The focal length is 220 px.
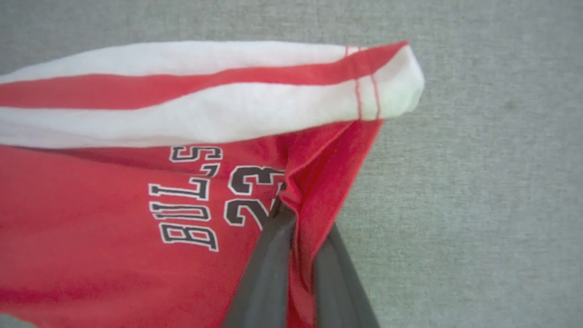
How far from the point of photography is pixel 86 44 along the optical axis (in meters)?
0.12

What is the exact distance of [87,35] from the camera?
0.396 ft

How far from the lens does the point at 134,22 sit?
0.12 metres
